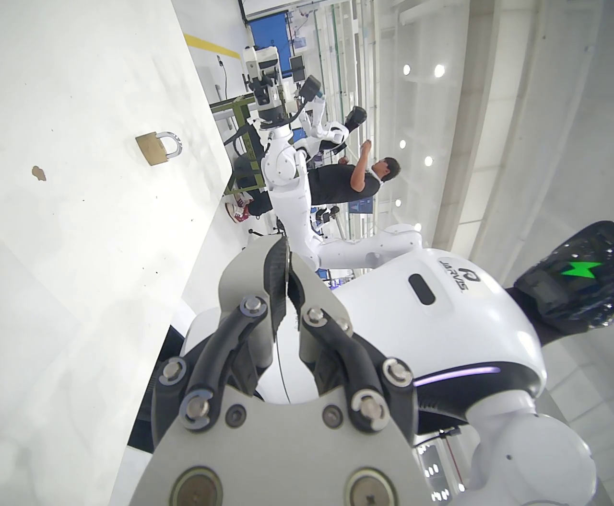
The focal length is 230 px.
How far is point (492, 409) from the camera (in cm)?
28.4
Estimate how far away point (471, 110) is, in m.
3.25
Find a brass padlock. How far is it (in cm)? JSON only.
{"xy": [152, 148], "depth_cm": 34.0}
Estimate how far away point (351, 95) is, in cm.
494.4
